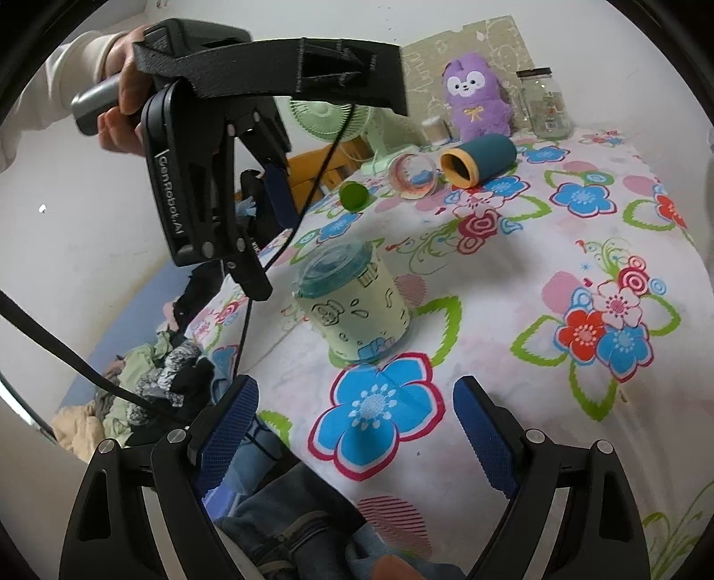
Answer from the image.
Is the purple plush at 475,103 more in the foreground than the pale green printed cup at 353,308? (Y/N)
N
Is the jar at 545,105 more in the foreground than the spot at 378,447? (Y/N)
N
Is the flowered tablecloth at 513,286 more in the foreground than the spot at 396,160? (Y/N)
Y
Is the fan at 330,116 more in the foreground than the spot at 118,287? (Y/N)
Y
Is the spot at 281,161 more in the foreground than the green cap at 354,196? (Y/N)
Y
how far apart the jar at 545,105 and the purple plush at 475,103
Approx. 15.8 centimetres
